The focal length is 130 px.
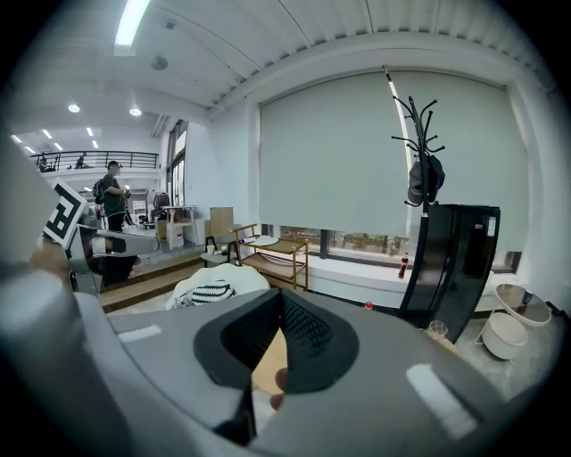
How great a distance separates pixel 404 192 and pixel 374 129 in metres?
0.629

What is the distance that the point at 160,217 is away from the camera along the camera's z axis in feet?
8.043

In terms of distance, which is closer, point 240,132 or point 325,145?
point 325,145

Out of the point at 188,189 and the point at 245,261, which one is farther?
the point at 188,189

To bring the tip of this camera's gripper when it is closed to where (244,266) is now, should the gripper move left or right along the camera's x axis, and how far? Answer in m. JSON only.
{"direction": "left", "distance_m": 0.357}

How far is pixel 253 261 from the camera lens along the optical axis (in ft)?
4.231

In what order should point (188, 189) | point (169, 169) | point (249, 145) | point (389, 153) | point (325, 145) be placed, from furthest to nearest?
point (169, 169) > point (188, 189) > point (249, 145) > point (325, 145) > point (389, 153)

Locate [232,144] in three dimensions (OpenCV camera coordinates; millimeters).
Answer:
(-705, -1088, 1689)

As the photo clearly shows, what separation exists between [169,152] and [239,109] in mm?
5033

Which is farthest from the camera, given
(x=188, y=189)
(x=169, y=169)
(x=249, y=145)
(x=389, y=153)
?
(x=169, y=169)

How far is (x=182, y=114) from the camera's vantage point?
1.511 m

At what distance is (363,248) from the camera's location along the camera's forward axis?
1.289m

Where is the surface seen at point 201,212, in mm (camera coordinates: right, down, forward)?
(-1564, -166, 2372)

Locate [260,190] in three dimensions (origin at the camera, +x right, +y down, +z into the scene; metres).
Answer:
(-0.285, -0.408, 1.741)

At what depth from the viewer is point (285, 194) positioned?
1.555 m

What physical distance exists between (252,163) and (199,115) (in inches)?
58.81

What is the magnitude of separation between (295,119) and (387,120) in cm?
96.9

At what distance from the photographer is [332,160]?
122.2 centimetres

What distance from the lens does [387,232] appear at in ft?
3.419

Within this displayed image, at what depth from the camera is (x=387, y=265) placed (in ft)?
3.657

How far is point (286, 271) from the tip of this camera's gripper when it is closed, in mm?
1048

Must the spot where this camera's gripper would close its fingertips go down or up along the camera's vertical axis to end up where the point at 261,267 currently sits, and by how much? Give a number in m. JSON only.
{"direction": "down", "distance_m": 0.356}

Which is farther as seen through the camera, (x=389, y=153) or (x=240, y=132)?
(x=240, y=132)

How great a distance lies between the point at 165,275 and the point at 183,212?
125.3 centimetres

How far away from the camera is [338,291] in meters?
1.158

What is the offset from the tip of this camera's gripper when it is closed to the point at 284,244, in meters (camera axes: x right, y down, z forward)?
(0.020, 0.142, 1.051)

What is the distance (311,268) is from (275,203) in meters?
0.861
